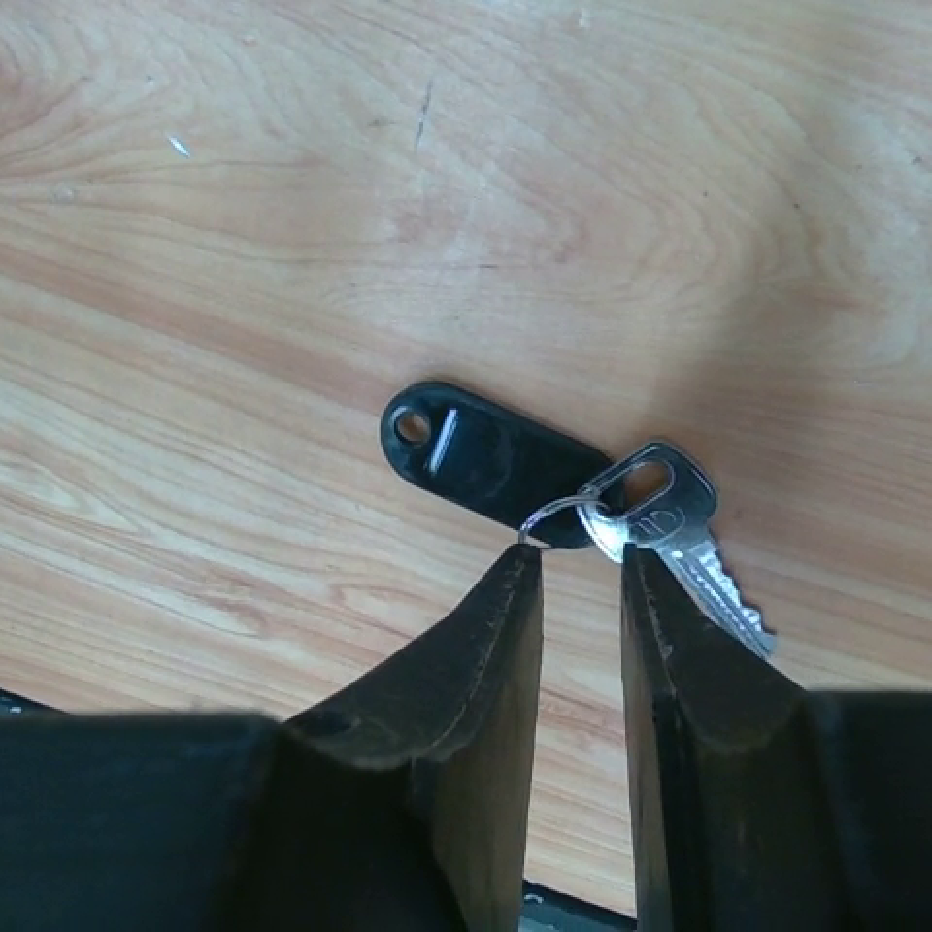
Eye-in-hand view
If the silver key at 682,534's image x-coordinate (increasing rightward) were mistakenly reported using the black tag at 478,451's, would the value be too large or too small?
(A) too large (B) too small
(B) too small

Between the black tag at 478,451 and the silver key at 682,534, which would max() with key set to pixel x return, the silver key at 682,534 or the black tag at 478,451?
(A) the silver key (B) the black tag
(A) the silver key

